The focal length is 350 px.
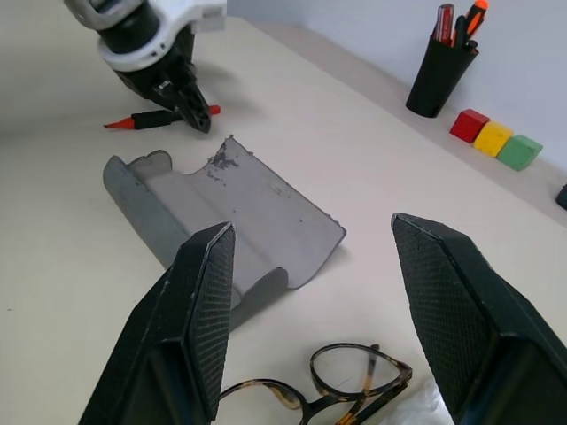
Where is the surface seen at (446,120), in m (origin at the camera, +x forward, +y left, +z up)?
(0.634, -0.300, 0.163)

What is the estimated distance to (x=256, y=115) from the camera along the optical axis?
0.45m

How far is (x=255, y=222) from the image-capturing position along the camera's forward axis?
293 mm

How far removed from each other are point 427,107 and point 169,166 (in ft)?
1.61

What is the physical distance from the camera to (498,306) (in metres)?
0.06

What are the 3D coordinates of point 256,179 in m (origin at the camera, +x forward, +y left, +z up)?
(0.302, 0.021, 0.027)

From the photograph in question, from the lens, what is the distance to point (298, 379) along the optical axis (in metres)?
0.20

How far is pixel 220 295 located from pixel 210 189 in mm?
237

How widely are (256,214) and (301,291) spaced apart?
7.9cm

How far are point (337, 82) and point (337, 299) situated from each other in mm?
483

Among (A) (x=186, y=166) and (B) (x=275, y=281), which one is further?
(A) (x=186, y=166)

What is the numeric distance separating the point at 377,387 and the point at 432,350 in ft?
0.49

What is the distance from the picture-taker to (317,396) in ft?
0.65

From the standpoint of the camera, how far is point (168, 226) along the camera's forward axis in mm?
226

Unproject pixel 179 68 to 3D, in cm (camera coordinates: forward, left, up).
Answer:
(33.2, 9.6, 13.5)

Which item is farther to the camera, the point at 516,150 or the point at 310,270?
the point at 516,150

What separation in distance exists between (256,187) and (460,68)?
46.3cm

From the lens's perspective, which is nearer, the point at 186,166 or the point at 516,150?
the point at 186,166

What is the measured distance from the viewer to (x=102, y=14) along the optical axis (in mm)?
268

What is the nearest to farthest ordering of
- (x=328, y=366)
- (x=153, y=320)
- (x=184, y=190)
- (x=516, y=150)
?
(x=153, y=320)
(x=328, y=366)
(x=184, y=190)
(x=516, y=150)

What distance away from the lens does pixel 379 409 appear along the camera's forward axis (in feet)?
0.65

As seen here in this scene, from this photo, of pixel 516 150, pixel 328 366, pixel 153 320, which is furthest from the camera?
pixel 516 150

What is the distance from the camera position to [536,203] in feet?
1.52
